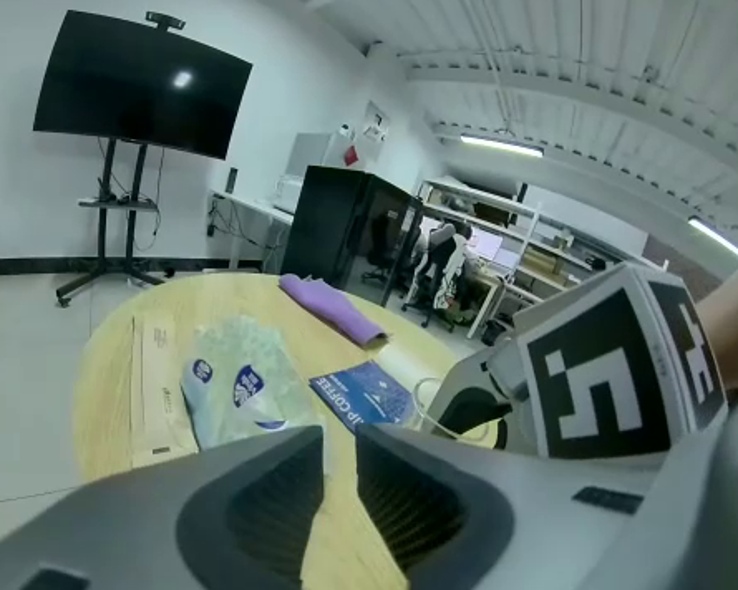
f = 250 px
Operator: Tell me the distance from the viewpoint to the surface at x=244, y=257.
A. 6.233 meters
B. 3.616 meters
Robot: B.
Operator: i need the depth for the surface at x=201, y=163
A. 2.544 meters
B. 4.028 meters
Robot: A.
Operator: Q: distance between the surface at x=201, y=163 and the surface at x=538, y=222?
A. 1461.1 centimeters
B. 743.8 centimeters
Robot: B.
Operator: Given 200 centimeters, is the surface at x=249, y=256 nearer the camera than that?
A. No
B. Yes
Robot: A.
